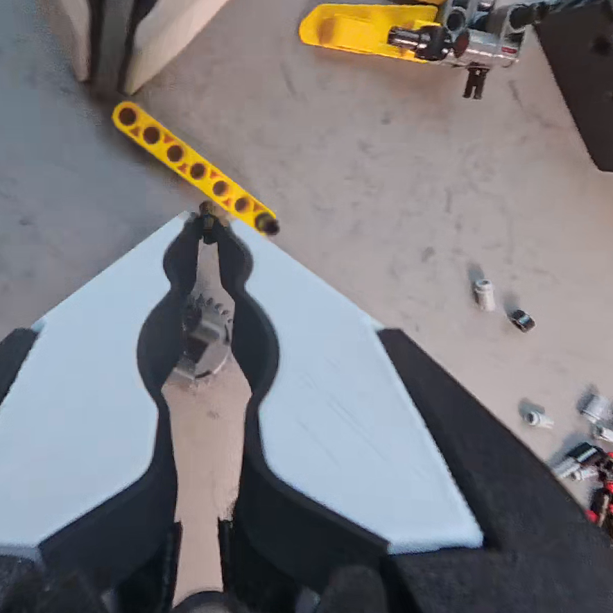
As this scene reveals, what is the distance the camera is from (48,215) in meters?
0.147

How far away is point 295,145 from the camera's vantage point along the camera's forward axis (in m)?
0.165

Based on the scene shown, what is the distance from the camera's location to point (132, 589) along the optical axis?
0.191 m

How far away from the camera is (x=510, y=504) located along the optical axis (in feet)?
0.245

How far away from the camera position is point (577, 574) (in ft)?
0.224

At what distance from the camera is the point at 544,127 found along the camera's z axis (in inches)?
7.53

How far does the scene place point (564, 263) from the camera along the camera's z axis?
21.1 cm

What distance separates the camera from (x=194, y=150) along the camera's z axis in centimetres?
15.5
